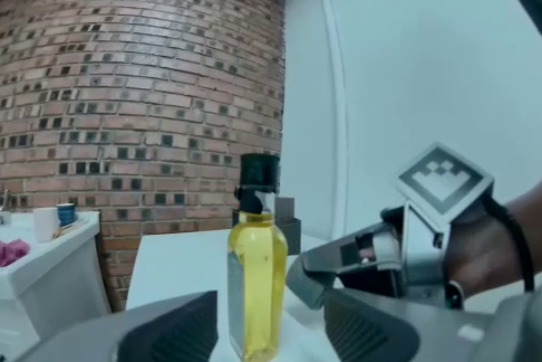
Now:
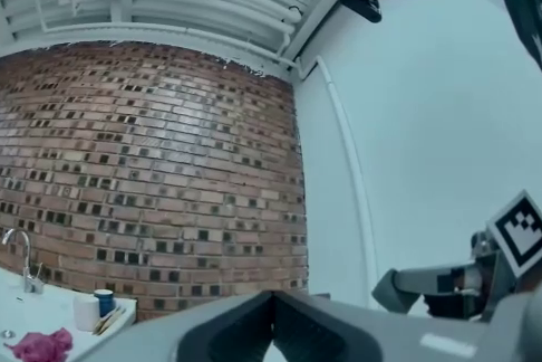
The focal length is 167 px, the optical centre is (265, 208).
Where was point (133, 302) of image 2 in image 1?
[96, 214]
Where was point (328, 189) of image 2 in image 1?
[307, 102]
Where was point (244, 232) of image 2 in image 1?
[212, 140]
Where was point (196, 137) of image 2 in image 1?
[165, 39]
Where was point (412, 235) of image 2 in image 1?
[388, 151]
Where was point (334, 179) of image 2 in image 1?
[314, 92]
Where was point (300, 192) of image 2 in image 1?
[278, 106]
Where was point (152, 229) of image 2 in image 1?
[113, 135]
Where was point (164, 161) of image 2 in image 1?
[128, 64]
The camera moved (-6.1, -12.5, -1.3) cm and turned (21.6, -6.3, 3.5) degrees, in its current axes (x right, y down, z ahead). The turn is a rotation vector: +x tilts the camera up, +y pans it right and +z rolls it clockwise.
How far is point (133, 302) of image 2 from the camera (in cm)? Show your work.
Match in image 1: (96, 214)
Lens distortion: too large to triangulate
Estimated depth ≈ 50.6 cm
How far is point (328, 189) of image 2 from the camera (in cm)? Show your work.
Match in image 1: (307, 102)
Lens distortion: too large to triangulate
Estimated depth ≈ 83.2 cm
